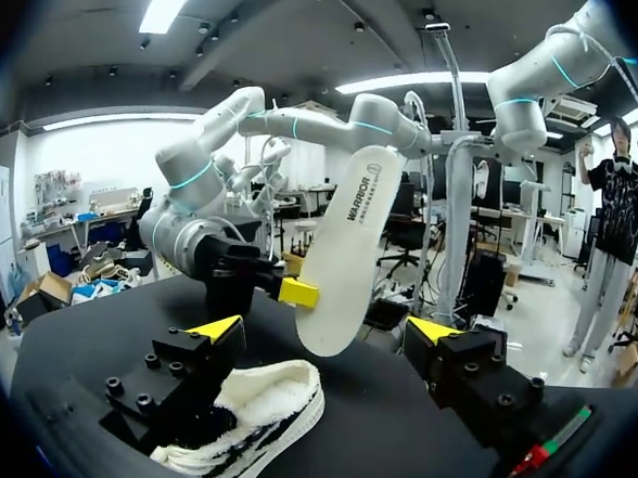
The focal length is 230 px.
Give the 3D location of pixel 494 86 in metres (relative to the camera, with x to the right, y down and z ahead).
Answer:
(0.379, -0.336, 0.303)

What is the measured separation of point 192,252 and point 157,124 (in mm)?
4772

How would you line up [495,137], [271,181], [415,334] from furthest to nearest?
[271,181]
[495,137]
[415,334]

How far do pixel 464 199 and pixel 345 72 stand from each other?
4233 mm

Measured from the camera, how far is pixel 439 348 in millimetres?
68

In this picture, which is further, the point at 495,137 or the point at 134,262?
the point at 134,262

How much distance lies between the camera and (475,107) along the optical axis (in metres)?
3.363

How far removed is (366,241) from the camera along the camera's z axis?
234 millimetres

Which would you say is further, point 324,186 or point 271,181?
point 324,186

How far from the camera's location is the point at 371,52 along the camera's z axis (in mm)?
2865

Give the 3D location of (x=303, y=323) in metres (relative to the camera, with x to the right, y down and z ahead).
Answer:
(-0.018, 0.096, 0.248)

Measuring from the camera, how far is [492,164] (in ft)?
2.400

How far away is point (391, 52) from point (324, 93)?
195.0 centimetres

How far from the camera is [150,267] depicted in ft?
3.843

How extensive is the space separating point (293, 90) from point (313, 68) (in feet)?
3.395

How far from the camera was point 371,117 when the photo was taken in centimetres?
52.5

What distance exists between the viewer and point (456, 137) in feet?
2.444

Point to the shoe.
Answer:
[253, 420]
